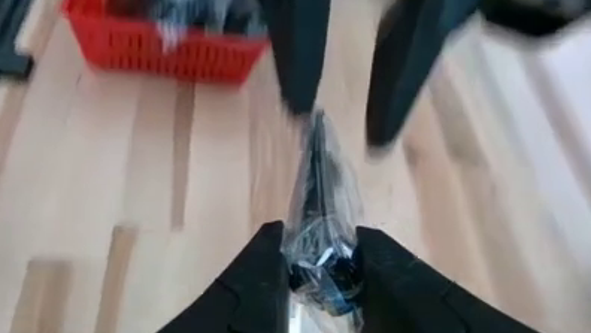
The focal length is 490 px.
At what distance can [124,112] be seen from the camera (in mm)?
358

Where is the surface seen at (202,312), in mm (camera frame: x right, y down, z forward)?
(-13, 20, 65)

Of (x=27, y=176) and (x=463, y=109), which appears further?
(x=463, y=109)

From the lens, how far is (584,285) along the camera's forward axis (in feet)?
1.255

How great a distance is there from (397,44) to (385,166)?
255 millimetres

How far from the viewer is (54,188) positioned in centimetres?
30.6

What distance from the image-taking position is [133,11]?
0.355 meters

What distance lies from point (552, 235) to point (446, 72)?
18.8 cm

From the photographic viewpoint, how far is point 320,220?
0.100m

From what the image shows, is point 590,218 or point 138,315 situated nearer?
point 138,315

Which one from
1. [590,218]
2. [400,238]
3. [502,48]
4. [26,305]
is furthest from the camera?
[502,48]

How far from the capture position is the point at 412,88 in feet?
0.454

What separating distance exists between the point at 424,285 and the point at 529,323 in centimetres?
32.2

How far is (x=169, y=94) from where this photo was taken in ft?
1.246

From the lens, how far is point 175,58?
1.196 feet

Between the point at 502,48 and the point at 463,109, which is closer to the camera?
the point at 463,109

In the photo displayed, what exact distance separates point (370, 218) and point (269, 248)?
280mm

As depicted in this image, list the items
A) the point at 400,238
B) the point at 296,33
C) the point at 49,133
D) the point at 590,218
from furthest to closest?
the point at 590,218
the point at 400,238
the point at 49,133
the point at 296,33

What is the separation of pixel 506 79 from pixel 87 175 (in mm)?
428

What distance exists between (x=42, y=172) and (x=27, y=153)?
1.9 centimetres

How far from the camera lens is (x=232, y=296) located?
0.230 feet

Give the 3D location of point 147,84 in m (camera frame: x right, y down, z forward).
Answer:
(-0.118, -0.065, 0.380)

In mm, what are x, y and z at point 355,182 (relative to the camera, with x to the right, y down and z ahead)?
(47, 13, 380)
